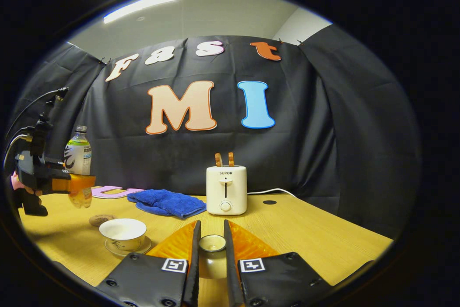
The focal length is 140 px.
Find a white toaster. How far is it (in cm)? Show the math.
Location: (226, 178)
Edges: (206, 190), (246, 190)
Apparent size = 246 - 206 = 40 px
True size: about 12.8 cm
Distance = focal length * true size / apparent size = 140 * 12.8 / 40 = 44.8 cm
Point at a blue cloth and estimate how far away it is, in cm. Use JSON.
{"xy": [159, 202], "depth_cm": 48.9}
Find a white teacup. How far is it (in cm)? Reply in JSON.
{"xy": [124, 230], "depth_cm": 20.5}
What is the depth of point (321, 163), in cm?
61.8
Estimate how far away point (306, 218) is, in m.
0.33
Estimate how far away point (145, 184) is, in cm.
78.7
